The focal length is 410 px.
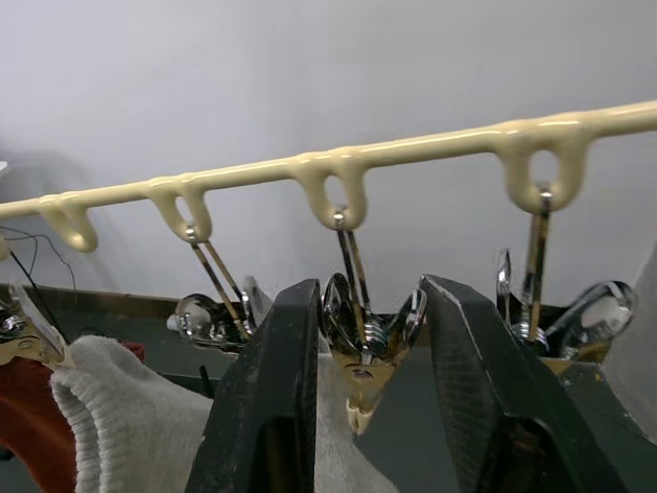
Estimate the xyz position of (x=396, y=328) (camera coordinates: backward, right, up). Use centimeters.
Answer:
(-11.0, 1.8, -2.2)

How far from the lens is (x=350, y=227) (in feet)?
0.318

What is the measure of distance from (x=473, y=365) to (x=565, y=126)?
0.048 meters

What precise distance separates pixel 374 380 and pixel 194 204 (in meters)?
0.075

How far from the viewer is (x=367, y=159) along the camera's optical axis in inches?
3.37

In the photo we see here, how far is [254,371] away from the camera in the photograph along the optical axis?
0.067 metres

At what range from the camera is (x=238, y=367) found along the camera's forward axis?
0.229 feet

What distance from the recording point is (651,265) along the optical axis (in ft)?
2.636

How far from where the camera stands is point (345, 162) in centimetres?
8.6

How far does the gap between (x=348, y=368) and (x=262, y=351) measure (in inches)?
2.10

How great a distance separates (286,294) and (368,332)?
31 mm

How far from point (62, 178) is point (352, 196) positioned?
113.0 cm

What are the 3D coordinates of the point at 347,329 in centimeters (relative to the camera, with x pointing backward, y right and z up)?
(-11.0, 0.5, -2.2)

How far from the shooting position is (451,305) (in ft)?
0.274

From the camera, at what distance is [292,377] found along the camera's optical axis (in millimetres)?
65

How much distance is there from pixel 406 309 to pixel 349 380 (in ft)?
0.120

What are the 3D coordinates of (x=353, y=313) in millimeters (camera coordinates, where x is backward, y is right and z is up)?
(-111, 7, -18)

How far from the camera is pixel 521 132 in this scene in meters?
0.078
